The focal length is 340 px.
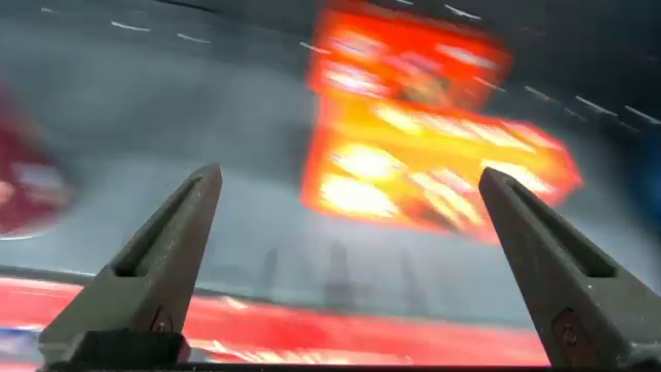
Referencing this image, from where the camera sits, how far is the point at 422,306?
278mm

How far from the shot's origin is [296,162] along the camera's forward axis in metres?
0.358

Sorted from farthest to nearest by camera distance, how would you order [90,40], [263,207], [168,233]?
[90,40]
[263,207]
[168,233]

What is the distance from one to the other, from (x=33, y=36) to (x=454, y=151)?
0.495m

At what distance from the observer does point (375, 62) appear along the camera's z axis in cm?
38.8

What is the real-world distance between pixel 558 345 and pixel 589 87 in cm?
54.3

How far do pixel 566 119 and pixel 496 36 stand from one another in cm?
19.3

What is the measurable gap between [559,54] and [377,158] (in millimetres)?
354

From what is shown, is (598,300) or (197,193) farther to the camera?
(197,193)

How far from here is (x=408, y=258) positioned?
11.98 inches

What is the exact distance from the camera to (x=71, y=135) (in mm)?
325

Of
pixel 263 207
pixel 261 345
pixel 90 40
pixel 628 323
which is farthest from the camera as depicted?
pixel 90 40

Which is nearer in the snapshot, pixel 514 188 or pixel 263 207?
pixel 514 188

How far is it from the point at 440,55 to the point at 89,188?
383mm

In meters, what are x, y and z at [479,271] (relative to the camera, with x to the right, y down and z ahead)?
(0.137, 0.077, 0.309)

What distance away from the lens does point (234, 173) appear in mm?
333

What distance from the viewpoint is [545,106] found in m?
0.506

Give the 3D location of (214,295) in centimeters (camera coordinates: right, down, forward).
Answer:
(-8.7, 8.1, 25.5)

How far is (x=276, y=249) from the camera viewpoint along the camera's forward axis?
28.7 centimetres

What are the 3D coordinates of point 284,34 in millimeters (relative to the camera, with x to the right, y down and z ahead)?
(-56, -189, 418)

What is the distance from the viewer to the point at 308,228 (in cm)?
30.7

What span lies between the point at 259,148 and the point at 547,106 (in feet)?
1.428

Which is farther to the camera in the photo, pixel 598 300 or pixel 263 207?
pixel 263 207
